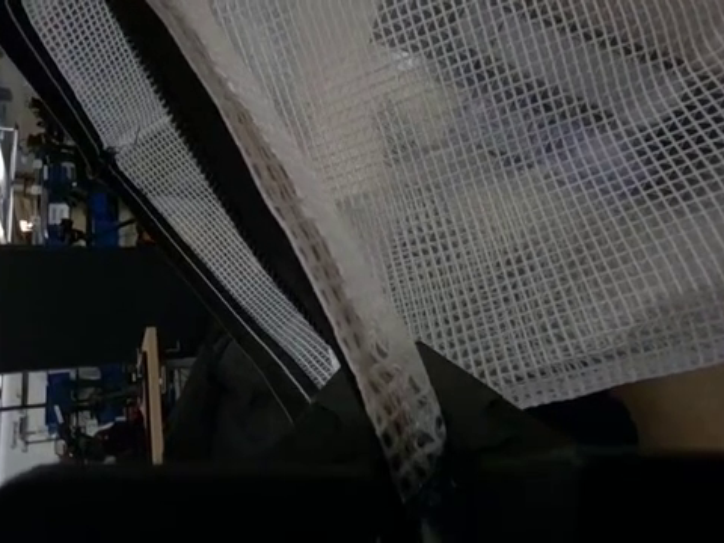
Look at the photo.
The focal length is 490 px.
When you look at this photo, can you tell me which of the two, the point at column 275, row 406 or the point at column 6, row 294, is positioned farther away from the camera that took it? the point at column 6, row 294
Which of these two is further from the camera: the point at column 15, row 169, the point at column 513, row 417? the point at column 15, row 169
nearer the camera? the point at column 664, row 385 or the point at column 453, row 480 the point at column 453, row 480
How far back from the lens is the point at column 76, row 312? 317.7 centimetres
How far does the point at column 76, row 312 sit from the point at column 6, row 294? 42.7 centimetres
